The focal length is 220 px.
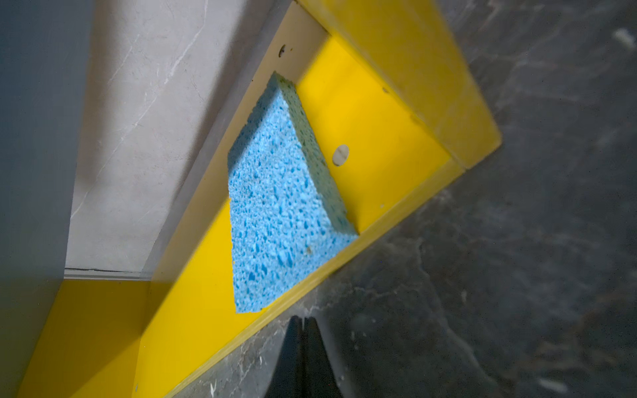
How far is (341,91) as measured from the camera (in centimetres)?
11.3

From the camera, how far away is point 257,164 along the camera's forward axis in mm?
133

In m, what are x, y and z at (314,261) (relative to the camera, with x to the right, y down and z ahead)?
(0.003, 0.022, 0.084)

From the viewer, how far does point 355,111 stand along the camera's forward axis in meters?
0.103

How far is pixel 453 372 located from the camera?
0.209ft

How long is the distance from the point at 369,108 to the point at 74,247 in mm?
770

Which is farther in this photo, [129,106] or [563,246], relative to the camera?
[129,106]

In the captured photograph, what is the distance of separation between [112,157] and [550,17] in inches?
21.03

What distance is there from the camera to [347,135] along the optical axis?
10.3 cm

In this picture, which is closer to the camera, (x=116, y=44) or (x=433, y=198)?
(x=433, y=198)

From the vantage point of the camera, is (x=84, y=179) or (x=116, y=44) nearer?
(x=116, y=44)

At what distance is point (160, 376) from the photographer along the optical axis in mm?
246

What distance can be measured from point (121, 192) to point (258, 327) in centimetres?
48.8

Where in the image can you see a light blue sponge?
(275, 206)

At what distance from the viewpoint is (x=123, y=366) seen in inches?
13.20

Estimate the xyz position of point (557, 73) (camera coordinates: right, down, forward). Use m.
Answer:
(0.068, -0.032, 0.061)

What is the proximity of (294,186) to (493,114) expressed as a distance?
0.073 meters

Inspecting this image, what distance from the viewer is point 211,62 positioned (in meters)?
0.320
